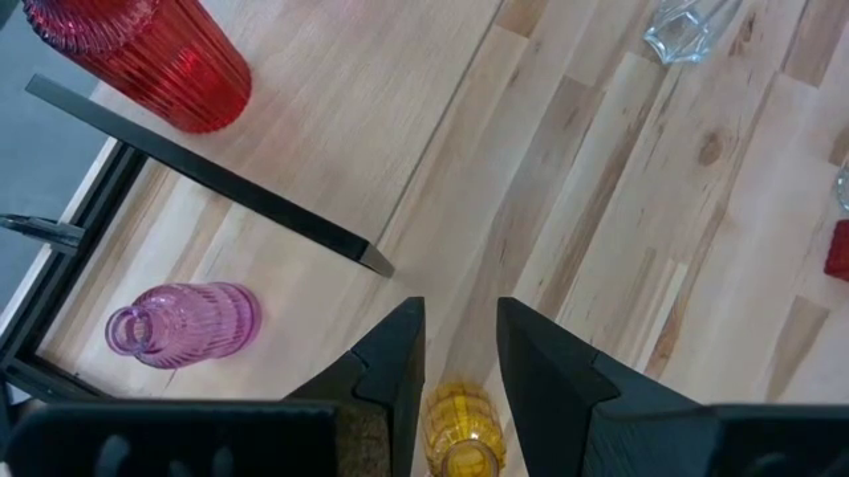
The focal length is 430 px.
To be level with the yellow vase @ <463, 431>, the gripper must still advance 12.5 centimetres.
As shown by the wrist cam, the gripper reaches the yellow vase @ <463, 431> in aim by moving down.
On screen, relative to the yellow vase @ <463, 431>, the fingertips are higher.
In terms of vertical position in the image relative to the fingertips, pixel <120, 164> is further up.
